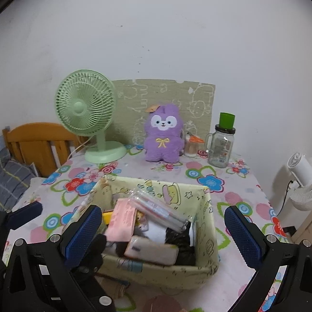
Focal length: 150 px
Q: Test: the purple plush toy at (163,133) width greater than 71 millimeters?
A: Yes
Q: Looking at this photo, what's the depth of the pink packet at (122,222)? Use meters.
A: It's about 0.205 meters away.
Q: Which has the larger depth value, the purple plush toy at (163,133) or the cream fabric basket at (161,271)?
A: The purple plush toy sits farther back.
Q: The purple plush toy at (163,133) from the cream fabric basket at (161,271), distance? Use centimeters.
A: Around 42.4 centimeters.
